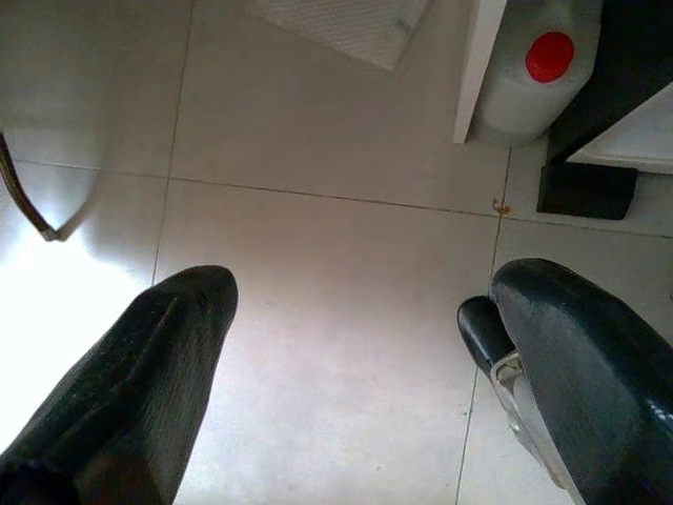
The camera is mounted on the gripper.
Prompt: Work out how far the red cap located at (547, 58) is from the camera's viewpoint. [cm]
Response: 40.3

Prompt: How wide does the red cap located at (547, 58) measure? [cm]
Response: 4.1

